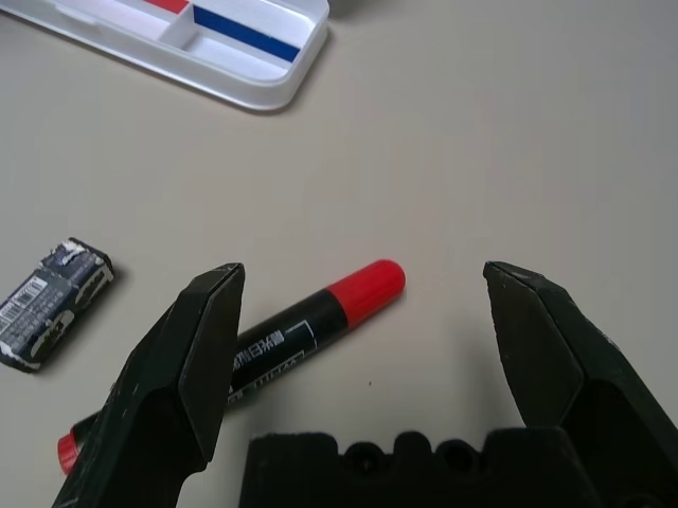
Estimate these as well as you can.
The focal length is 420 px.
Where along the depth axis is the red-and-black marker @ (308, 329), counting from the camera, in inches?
5.7in.
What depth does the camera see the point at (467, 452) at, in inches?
2.5in.
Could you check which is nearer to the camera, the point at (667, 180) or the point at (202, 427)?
The point at (202, 427).
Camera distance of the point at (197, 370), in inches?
3.4in.
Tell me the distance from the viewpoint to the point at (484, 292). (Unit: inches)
7.1in.
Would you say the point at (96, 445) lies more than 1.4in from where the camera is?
Yep.
